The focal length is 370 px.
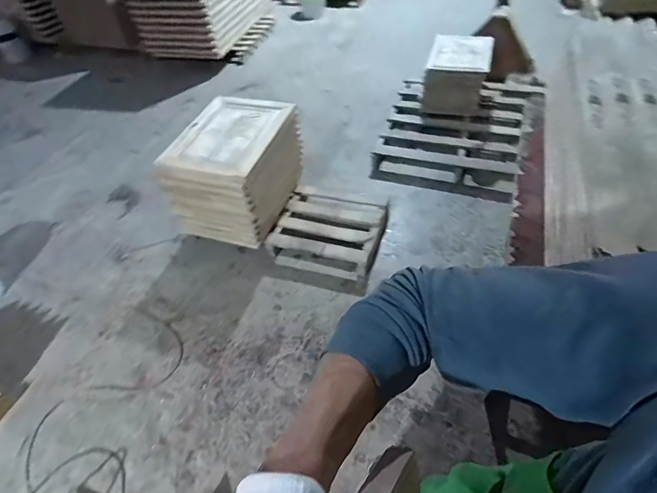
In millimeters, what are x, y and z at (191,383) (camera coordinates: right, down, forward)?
(-580, 578, 1545)

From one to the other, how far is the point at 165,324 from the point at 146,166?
1.13 meters

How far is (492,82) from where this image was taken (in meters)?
2.44

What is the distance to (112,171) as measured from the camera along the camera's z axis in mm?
2347

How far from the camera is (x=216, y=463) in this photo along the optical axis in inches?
50.81

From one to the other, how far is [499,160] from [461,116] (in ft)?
1.75

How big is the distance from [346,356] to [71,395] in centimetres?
175.7

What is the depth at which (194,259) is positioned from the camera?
1.91 meters

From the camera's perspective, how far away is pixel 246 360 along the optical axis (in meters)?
1.56

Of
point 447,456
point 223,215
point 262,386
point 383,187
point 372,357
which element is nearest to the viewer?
point 372,357

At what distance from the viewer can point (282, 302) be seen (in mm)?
1714

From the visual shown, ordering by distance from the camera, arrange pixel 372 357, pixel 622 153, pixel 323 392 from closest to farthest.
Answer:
pixel 323 392, pixel 372 357, pixel 622 153

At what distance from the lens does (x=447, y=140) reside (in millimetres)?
2238

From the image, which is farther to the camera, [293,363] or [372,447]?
[293,363]

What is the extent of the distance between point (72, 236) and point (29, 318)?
21.02 inches

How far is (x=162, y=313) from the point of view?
175.0 cm

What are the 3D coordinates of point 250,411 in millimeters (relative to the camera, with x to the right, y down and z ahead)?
(-310, 653, 1448)

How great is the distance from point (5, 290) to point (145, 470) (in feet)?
3.96

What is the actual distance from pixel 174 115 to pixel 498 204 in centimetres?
216.5

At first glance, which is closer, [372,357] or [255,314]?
[372,357]

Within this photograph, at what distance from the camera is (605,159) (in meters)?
0.69

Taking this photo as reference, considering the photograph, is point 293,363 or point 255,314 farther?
point 255,314

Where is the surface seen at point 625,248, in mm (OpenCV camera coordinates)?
(477, 3, 588)
